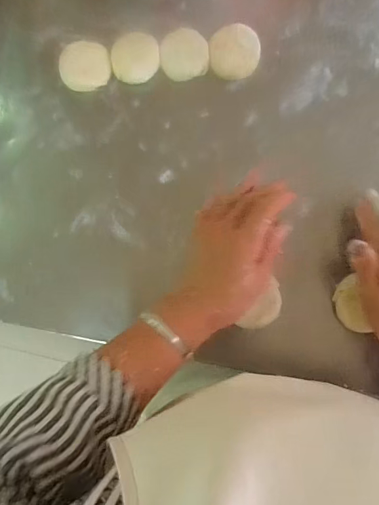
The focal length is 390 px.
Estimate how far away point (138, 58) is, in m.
0.456
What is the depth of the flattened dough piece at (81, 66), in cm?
46.1
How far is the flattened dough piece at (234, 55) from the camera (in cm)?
44.4
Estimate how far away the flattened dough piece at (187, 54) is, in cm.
45.2
